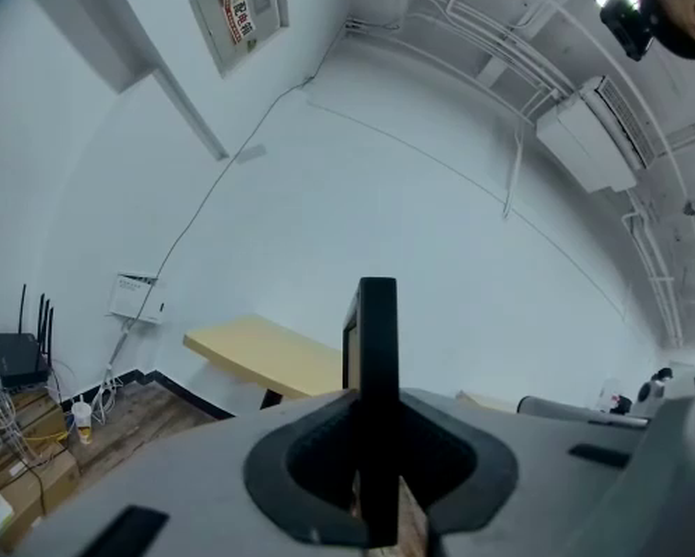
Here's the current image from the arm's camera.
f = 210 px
pixel (381, 88) z-depth: 4.2 ft
pixel (369, 238) camera distance: 3.9 ft
camera depth of pixel (533, 377): 4.0 ft
depth to pixel (308, 294): 3.8 ft
